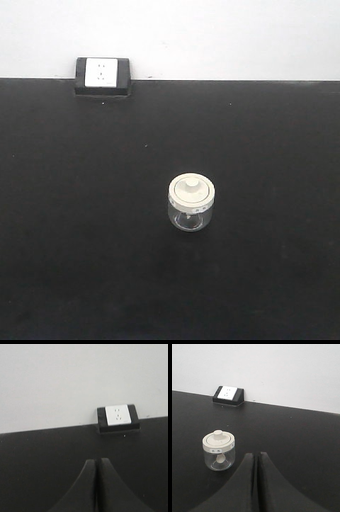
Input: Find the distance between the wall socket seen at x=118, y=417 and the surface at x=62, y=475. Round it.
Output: 31 centimetres
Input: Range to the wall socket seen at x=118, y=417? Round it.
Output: 74 centimetres
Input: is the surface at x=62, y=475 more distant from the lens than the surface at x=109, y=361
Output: no
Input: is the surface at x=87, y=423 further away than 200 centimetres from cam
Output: no
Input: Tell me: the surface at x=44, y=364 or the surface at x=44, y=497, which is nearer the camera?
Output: the surface at x=44, y=497
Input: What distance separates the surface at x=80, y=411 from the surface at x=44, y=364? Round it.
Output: 22 centimetres
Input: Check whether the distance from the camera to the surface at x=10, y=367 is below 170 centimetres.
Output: yes
